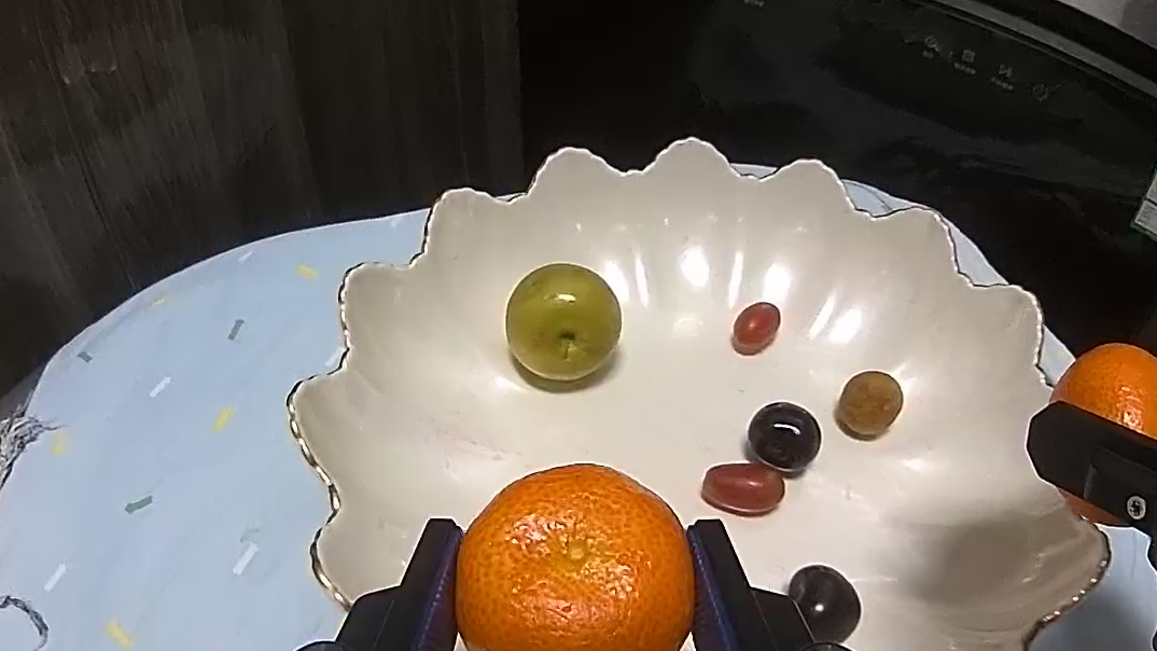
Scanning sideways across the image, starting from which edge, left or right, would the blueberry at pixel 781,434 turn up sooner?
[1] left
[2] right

2

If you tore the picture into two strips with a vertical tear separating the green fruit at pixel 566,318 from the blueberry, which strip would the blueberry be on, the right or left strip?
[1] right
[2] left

1

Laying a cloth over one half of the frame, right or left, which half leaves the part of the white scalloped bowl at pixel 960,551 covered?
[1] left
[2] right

2

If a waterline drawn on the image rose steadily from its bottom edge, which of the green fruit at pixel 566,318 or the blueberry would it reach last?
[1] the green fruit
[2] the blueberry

1

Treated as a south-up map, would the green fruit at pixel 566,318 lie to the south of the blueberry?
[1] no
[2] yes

2

